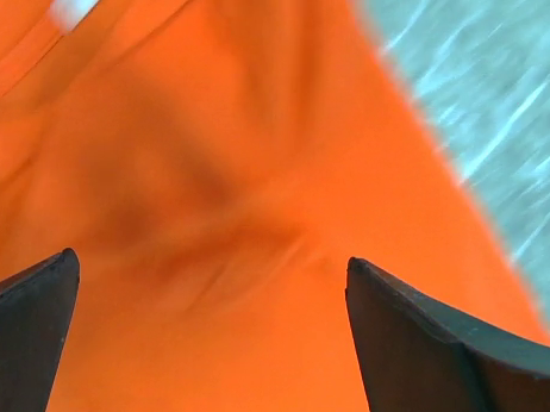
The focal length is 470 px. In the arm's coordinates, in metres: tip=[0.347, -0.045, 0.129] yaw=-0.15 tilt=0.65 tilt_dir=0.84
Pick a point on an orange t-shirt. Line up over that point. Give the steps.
Orange t-shirt: pixel (207, 183)
Going straight down, the gripper lands at: (136, 173)
Gap right in the picture ≈ 0.040 m
Gap up in the picture ≈ -0.010 m
Picture right, in the arm's axes = (cos(yaw), sin(yaw)) = (cos(-0.15), sin(-0.15)) = (0.989, -0.149)
Picture up, in the arm's axes = (-sin(yaw), cos(yaw)) = (0.149, 0.989)
Move = gap right · picture right + gap up · picture up = 0.040 · (0.989, -0.149) + (-0.010) · (0.149, 0.989) = (0.038, -0.016) m
New position = tip + move = (0.347, -0.045) + (0.038, -0.016) = (0.385, -0.061) m
Distance to move = √(0.038² + (-0.016)²) = 0.041 m
Lined up already (within 0.02 m)? 0.041 ≥ 0.02, so no
